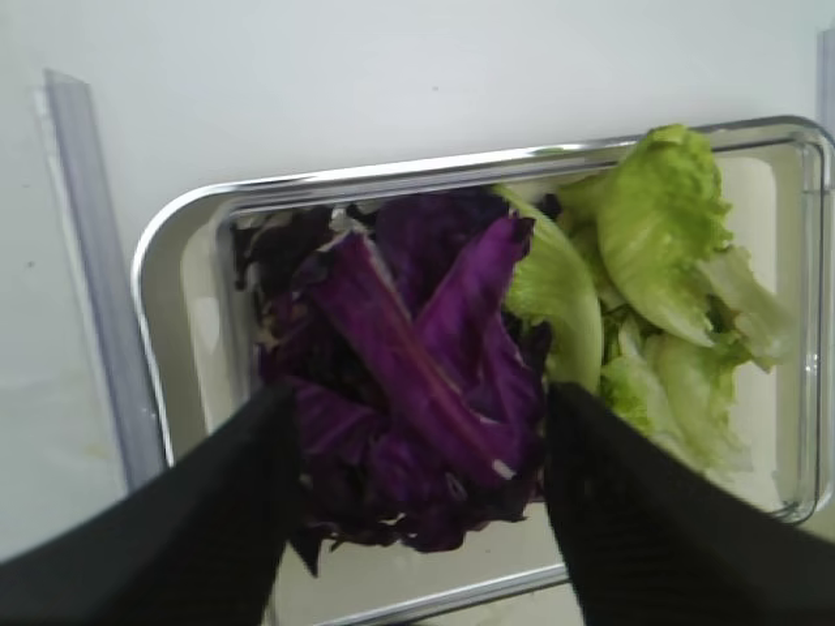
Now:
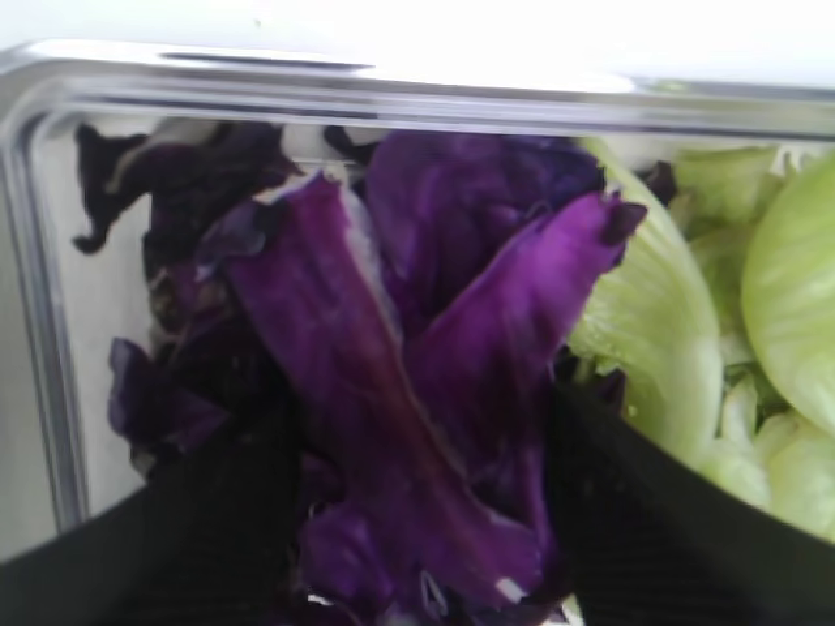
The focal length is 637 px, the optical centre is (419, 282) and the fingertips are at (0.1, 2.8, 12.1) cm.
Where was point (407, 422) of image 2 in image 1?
[421, 364]
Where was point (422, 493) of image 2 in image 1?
[436, 407]
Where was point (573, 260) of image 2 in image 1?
[498, 254]
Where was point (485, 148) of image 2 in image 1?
[439, 201]
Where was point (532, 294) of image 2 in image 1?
[479, 278]
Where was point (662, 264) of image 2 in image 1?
[554, 251]
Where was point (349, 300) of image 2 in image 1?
[377, 295]
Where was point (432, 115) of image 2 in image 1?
[406, 187]
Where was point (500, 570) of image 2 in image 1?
[492, 454]
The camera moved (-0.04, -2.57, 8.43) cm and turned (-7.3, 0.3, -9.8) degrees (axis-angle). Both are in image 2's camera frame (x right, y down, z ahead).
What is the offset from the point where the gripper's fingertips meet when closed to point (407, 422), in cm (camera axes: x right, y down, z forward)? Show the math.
Match in image 1: (421, 364)
Lens distortion: small
Without the rotation = (421, 364) rotated by (7.3, -0.3, 9.8) degrees = (411, 282)
Disparity in y = 282 − 422 = -140 px
Pixels from centre = 282 − 282 = 0 px
Depth = (focal length × move down − pixels from centre × move ahead) / disparity = (637 × (-2.57) − 0 × 8.43) / (-140) = (-1637.09 − 0) / (-140) = -1637.09 / (-140) = 11.7 cm
Right of the camera = (x − centre x) × depth / focal length = (407 − 419) × 11.7 / 637 = -0.2 cm
Down from the camera = (y − centre y) × depth / focal length = (422 − 282) × 11.7 / 637 = 2.6 cm
Offset = (right, down, depth) − fingertips = (-0.2, 2.6, 11.7) − (0.1, 2.8, 12.1) = (-0.3, -0.2, -0.4) cm
Between the fingers? yes
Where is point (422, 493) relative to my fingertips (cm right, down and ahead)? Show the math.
Match in image 1: (436, 407)
Lens distortion: small
Without the rotation = (436, 407) rotated by (7.3, -0.3, 9.8) degrees = (418, 325)
Disparity in y = 325 − 493 = -168 px
Pixels from centre = 325 − 282 = 43 px
Depth = (focal length × move down − pixels from centre × move ahead) / disparity = (637 × (-2.57) − 43 × 8.43) / (-168) = (-1637.09 − 362.49) / (-168) = -1999.58 / (-168) = 11.9 cm
Right of the camera = (x − centre x) × depth / focal length = (422 − 419) × 11.9 / 637 = 0.1 cm
Down from the camera = (y − centre y) × depth / focal length = (493 − 282) × 11.9 / 637 = 3.9 cm
Offset = (right, down, depth) − fingertips = (0.1, 3.9, 11.9) − (0.1, 2.8, 12.1) = (0.0, 1.1, -0.2) cm
Between the fingers? yes
